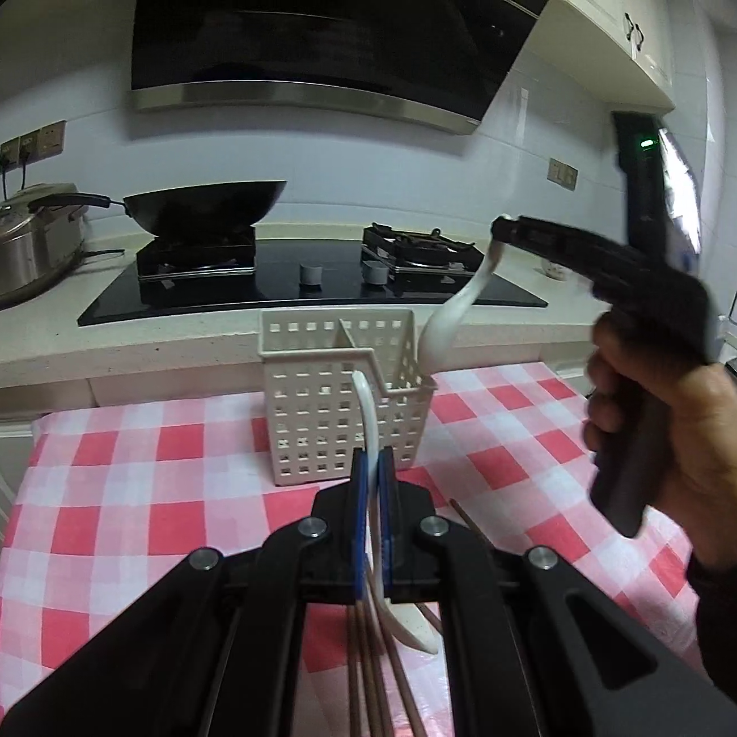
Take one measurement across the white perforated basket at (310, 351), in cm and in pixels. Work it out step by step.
Actual size: about 14.1 cm
Opposite edges: (265, 399), (431, 380)
Apparent size = sqrt((431 - 265)^2 + (399 - 380)^2) = 167 px
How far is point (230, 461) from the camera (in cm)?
33.1
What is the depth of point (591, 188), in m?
1.119
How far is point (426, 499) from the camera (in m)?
0.093
